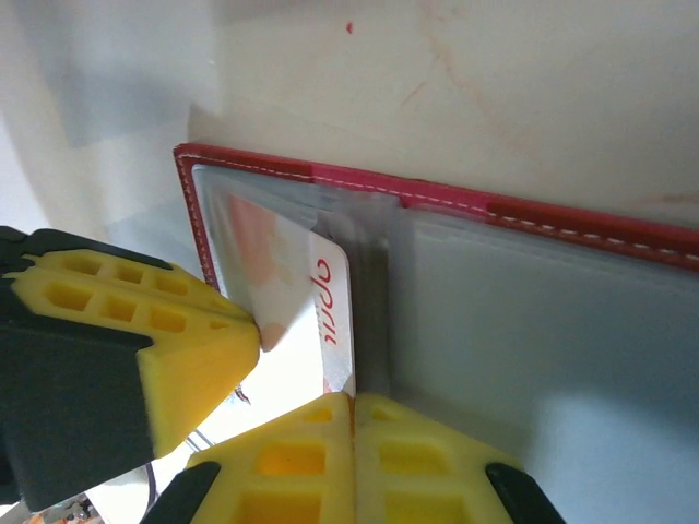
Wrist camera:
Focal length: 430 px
depth to the spot at column 151, row 112 (cm) = 13.6
the spot at column 597, row 226 distance from lens (cm) = 6.1
distance from camera to the spot at column 412, row 18 (cm) = 6.7
camera range to the spot at column 140, row 308 (cm) = 11.6
camera-nearest of the spot at column 289, row 352 and the spot at column 528, row 146 = spot at column 528, row 146
estimated depth of the spot at column 289, row 431 (cm) = 7.3
distance between the spot at column 289, row 431 and the spot at column 528, row 146 (cm) = 6.0
